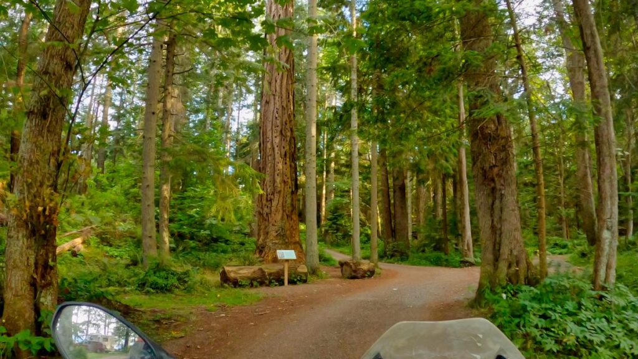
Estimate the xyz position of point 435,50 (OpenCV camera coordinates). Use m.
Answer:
(2.24, -2.48, 8.00)

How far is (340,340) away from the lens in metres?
6.80

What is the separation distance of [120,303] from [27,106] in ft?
11.8

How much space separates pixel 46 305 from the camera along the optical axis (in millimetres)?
4891

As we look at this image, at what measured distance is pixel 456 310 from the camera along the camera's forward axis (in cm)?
843

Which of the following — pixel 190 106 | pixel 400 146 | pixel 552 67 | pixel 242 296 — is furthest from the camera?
pixel 190 106

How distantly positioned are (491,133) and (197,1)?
5879mm

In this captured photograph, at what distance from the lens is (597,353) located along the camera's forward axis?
577 cm

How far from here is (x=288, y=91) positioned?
14.4 metres

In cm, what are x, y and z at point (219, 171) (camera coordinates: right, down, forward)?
(-243, -20, 1016)

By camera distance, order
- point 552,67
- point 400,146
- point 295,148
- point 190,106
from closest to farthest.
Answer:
point 552,67
point 400,146
point 295,148
point 190,106

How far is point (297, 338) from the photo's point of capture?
6855mm

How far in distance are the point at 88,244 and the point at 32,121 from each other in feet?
33.3

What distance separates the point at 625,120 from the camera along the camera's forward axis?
1368cm

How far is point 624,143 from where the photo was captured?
656 inches

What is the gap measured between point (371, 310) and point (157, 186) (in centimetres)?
1280

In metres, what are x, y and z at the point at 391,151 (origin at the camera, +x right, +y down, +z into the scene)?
(2.25, -0.88, 12.95)

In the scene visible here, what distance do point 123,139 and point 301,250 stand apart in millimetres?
20983

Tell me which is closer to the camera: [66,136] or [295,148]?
[66,136]

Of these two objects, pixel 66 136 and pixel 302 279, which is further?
pixel 302 279

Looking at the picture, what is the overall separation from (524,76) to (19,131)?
806 cm

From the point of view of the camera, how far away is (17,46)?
19.8 ft
